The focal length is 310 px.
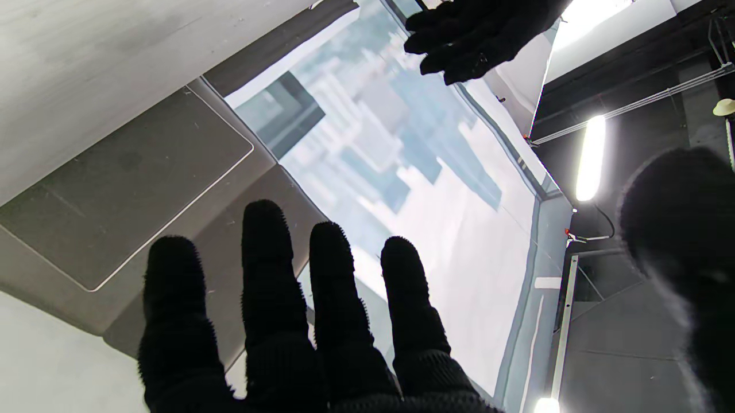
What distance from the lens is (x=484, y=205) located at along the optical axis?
957 millimetres

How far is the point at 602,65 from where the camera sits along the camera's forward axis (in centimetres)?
373.2

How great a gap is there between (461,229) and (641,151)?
10.802ft

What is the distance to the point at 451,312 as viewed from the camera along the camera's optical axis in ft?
2.509

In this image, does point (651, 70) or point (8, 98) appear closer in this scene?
point (8, 98)

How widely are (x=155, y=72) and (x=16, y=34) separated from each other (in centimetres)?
21.3

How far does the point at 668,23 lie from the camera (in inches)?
128.80

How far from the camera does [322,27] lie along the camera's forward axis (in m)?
0.762

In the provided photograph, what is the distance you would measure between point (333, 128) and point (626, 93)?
170.84 inches

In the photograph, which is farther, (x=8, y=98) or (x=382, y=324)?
(x=382, y=324)

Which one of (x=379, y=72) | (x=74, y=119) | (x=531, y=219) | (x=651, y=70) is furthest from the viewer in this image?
(x=651, y=70)

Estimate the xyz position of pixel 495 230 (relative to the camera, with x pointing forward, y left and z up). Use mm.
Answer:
(954, -404, -69)

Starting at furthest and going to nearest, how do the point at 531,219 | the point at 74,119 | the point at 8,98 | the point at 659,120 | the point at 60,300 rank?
the point at 659,120
the point at 531,219
the point at 60,300
the point at 74,119
the point at 8,98

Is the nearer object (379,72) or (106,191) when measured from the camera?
(106,191)

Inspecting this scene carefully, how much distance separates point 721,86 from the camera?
287.2 centimetres

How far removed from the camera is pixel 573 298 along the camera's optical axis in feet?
6.511

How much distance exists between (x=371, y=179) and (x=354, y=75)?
0.273 metres

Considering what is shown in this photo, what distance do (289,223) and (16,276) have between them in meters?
0.370

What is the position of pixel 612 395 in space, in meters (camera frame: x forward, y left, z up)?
(1.541, -1.246, -0.936)

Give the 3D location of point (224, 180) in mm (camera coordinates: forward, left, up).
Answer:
(552, 244, 48)

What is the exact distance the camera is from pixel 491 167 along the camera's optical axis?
1034 millimetres

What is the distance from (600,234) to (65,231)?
2.820 meters

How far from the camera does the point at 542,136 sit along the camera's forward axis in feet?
13.548
